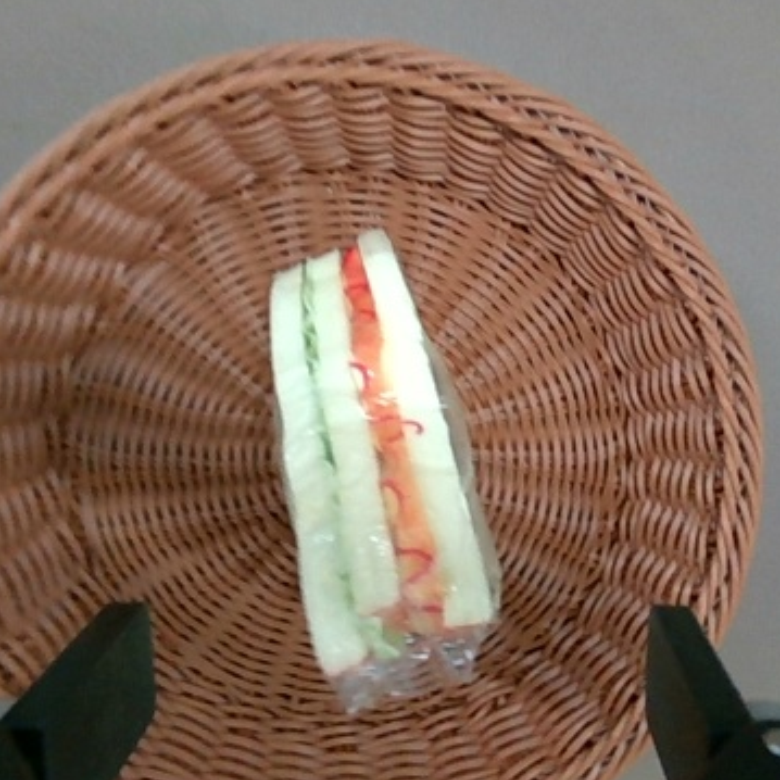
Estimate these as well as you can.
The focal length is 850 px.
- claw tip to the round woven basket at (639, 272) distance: 7.0 inches.
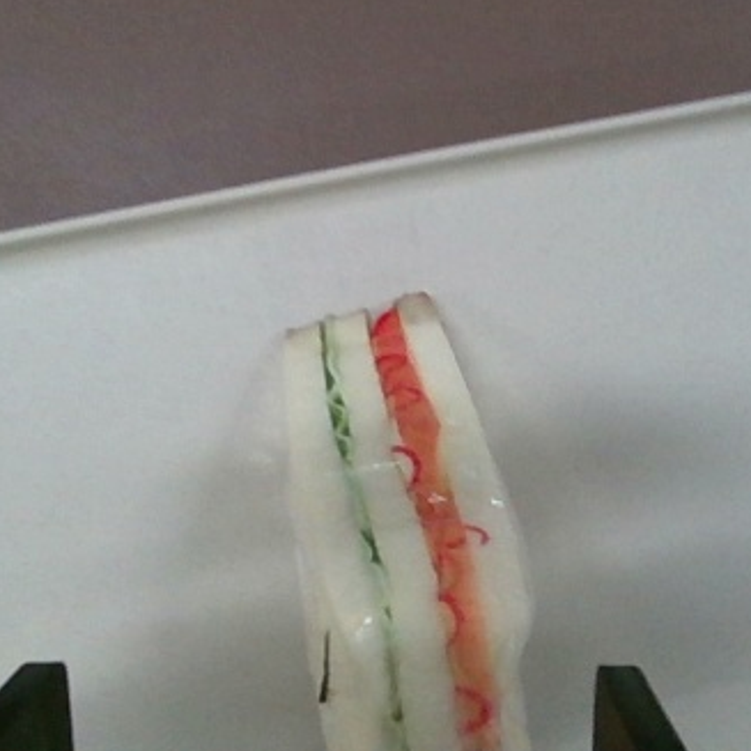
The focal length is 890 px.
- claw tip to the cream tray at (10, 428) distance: 6.2 inches.
